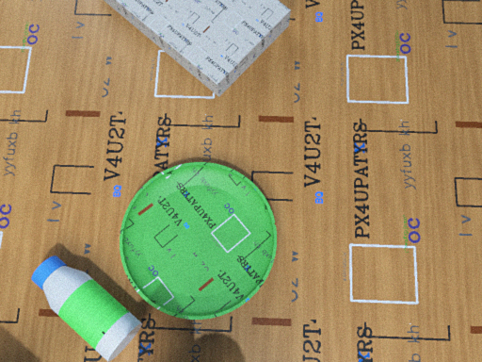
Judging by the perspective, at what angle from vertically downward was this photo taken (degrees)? Approximately 15°.
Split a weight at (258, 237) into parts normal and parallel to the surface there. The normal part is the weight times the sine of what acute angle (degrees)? Approximately 72°.
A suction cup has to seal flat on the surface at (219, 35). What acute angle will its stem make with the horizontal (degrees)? Approximately 90°.
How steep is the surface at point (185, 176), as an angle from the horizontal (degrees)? Approximately 27°.
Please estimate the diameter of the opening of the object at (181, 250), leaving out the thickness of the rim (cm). Approximately 14.4 cm.
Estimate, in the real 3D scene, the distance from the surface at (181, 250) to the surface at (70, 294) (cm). Approximately 10.8 cm.
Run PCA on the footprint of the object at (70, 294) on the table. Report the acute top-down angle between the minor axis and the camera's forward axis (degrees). Approximately 40°.
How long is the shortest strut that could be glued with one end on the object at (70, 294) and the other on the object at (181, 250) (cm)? Approximately 1.7 cm.
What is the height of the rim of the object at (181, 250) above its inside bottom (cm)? Approximately 1.2 cm.
